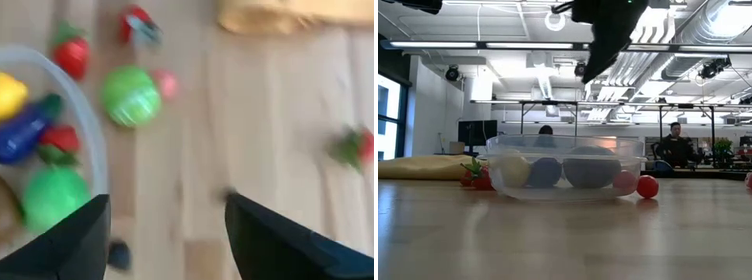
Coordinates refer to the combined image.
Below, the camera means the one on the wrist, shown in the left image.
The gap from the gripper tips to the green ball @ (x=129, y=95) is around 161mm.
